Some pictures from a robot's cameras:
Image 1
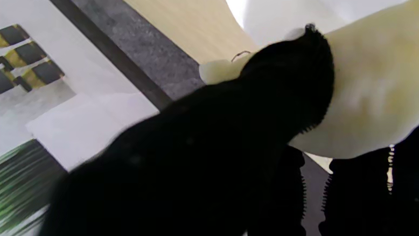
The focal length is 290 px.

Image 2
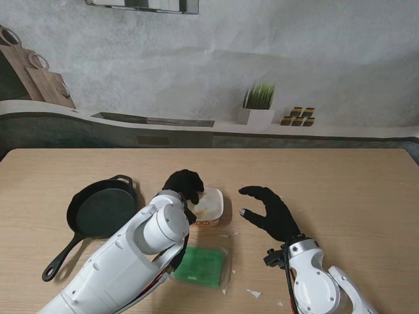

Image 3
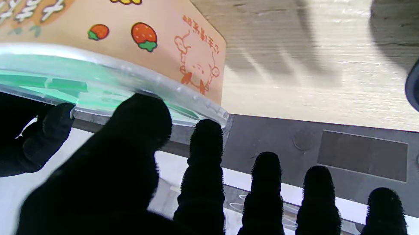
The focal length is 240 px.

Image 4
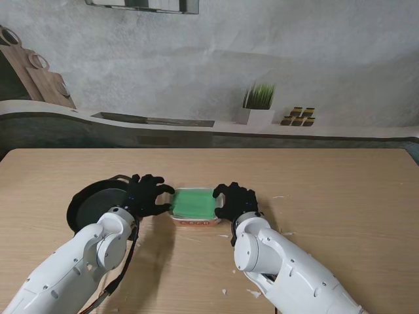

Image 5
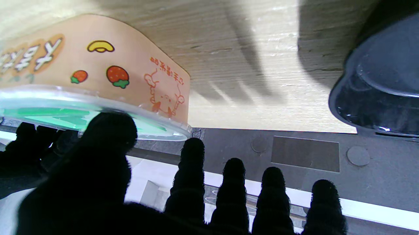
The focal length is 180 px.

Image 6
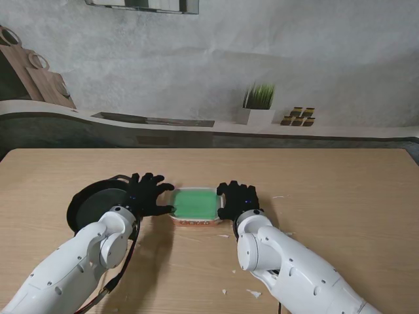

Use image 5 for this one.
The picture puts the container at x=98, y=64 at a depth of 9 cm.
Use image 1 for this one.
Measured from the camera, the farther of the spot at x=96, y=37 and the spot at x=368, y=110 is the spot at x=96, y=37.
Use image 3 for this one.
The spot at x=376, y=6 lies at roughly 10 cm from the camera.
